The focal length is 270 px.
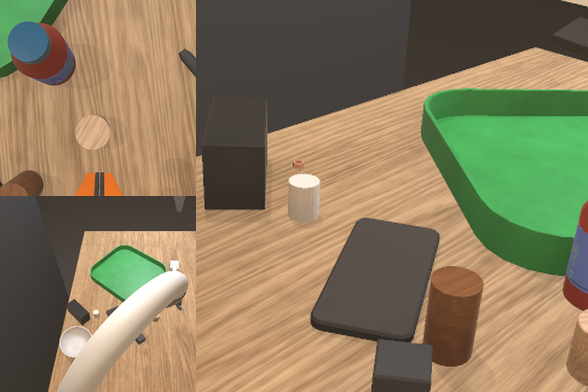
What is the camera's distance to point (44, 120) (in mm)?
297

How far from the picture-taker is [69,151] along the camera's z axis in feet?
0.966

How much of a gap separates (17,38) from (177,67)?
17.1 centimetres

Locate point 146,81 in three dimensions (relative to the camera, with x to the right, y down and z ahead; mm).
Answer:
(52, -17, 295)

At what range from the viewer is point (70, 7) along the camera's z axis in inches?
11.89

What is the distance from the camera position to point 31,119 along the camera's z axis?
0.977ft

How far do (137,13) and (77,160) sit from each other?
6.74 inches

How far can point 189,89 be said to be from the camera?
293mm

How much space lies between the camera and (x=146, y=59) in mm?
296

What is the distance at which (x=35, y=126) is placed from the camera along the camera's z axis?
11.70 inches

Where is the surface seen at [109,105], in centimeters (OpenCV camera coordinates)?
(1.2, 0.9, 29.5)

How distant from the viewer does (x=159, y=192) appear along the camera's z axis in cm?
28.9

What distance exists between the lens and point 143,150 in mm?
291

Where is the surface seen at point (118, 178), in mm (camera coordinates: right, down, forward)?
(22, 86, 291)
